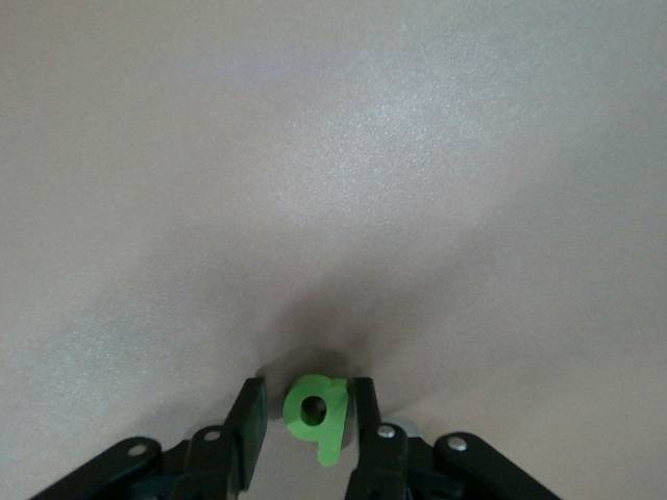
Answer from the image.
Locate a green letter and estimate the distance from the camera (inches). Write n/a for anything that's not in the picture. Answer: (316, 414), 6.3 in
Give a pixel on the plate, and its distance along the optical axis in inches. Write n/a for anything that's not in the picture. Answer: n/a
